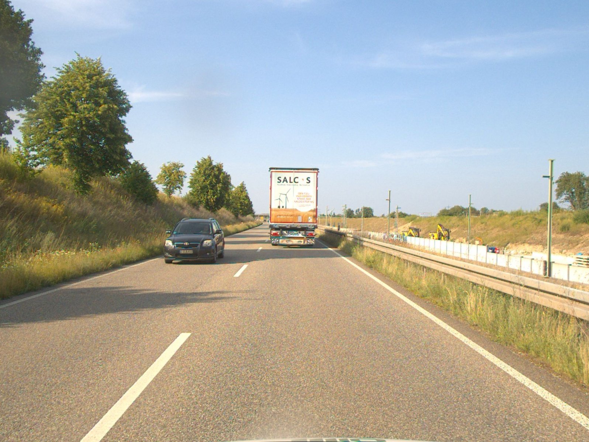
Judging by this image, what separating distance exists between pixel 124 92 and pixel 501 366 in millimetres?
32120

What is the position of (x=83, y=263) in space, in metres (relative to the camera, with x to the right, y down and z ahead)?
(-5.83, 1.12, 16.55)

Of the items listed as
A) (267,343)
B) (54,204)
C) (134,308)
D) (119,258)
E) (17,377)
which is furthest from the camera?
(54,204)

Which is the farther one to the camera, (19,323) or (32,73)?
(32,73)

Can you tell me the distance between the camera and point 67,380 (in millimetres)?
5784

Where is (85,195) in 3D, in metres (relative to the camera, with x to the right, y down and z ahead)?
(-11.77, -1.36, 33.74)

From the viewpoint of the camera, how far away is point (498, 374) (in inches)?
237

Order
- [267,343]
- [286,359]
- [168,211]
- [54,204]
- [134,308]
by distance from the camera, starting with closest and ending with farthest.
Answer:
[286,359] < [267,343] < [134,308] < [54,204] < [168,211]

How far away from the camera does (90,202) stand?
34.2 metres

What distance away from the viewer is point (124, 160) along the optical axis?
33727 millimetres

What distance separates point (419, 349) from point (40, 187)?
2728cm

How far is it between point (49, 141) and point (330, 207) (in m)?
15.4

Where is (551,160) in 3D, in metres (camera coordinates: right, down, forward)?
(17.17, -3.86, 39.40)

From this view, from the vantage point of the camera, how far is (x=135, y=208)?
4327 cm

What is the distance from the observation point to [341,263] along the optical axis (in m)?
20.8

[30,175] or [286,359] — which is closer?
[286,359]

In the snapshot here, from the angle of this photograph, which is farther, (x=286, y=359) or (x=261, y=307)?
(x=261, y=307)

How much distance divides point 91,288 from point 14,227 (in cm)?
932

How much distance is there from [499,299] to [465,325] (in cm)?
61

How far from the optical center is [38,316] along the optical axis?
31.8 feet

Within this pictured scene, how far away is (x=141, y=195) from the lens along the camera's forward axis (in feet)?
158

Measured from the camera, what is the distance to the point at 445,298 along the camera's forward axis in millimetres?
10726

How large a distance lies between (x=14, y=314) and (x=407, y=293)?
7570mm
